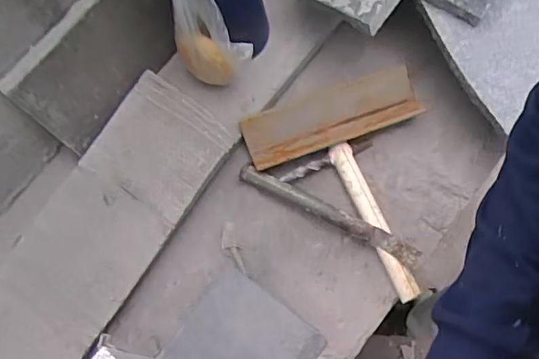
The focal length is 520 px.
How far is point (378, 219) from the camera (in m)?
0.612
